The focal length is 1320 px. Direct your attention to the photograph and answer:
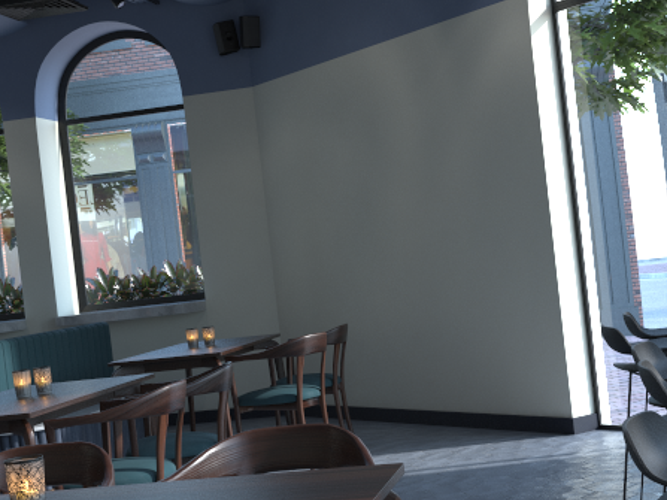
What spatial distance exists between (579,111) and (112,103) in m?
4.91

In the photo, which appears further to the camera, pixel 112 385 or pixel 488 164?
pixel 488 164

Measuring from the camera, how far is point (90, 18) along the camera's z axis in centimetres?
1102

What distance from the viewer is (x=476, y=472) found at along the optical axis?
7020 mm

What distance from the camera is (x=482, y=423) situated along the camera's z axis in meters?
8.66

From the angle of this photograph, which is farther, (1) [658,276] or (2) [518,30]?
(2) [518,30]

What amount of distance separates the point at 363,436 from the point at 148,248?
3363 mm

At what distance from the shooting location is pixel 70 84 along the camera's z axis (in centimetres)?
1159

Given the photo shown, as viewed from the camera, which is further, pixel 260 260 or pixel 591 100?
pixel 260 260

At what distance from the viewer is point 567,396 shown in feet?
26.2

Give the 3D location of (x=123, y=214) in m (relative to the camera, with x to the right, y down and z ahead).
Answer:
(-1.83, -0.31, 11.52)

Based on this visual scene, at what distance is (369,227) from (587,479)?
351 cm

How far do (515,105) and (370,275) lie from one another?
199 centimetres

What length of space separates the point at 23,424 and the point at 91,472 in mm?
1649

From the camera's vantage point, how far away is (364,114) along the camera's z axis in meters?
9.49

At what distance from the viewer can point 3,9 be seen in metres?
10.4

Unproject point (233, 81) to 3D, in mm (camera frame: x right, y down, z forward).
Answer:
(-812, -1369, 10789)

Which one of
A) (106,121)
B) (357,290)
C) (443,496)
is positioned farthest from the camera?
(106,121)

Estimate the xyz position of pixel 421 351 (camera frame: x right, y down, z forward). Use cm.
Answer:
(61, 71, 918)

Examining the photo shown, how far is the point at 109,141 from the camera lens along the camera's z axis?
37.8ft

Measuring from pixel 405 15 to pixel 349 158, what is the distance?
1.21 metres

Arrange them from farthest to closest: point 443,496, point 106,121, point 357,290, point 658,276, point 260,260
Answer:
point 106,121 > point 260,260 > point 357,290 > point 658,276 > point 443,496

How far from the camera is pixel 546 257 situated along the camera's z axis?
8.04m
